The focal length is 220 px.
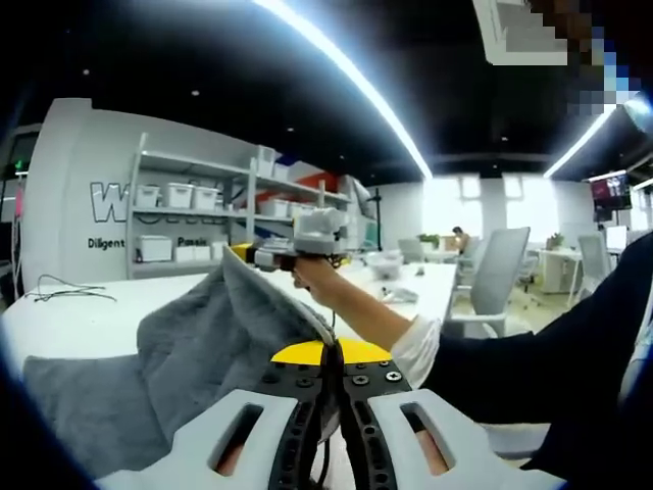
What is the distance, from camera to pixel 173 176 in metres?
2.11

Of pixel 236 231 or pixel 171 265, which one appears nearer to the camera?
pixel 171 265

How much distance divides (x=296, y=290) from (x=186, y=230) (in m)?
2.37

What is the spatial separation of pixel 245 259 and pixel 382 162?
4.81 metres

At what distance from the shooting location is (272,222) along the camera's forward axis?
358.8cm

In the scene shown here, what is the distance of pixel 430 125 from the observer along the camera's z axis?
2912 mm

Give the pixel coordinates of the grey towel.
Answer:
(214, 337)

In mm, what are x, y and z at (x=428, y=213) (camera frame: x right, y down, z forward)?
(2444, -785, 5035)

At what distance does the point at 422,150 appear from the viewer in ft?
12.77

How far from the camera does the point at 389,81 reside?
200.5 centimetres

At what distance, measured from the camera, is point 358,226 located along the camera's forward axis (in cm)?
521.2

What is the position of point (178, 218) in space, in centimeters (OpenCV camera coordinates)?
(-195.4, -33.4, 226.5)

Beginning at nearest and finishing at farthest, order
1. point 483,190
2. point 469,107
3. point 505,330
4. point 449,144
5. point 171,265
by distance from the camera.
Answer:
point 505,330 → point 171,265 → point 469,107 → point 449,144 → point 483,190

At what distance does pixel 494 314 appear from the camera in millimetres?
625

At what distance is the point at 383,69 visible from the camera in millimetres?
1810

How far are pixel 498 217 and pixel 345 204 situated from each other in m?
3.85

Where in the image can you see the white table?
(82, 316)

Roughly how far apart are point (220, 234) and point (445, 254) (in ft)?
10.78

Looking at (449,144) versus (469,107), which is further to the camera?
(449,144)
